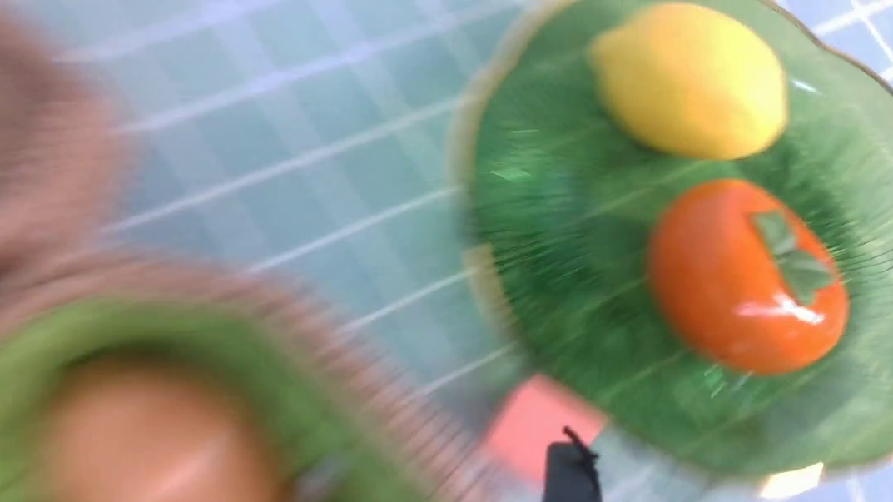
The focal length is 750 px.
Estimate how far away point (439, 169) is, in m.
0.360
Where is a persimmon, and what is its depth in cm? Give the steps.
Position in the image: (746, 281)
Edges: (670, 207), (820, 357)
Size in pixels = √((820 - 670)² + (357 - 207)²) = 212 px
Real size ≈ 9.0 cm
Depth = focal length · real size / size in pixels = 750 · 9.0 / 212 = 31.8 cm
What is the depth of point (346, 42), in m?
0.369
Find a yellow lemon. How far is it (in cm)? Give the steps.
Position in the image: (690, 73)
Edges: (597, 81), (786, 81)
Size in pixels = 786 - 597 = 189 px
Real size ≈ 8.4 cm
Depth = focal length · real size / size in pixels = 750 · 8.4 / 189 = 33.3 cm
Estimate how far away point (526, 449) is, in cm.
30.1
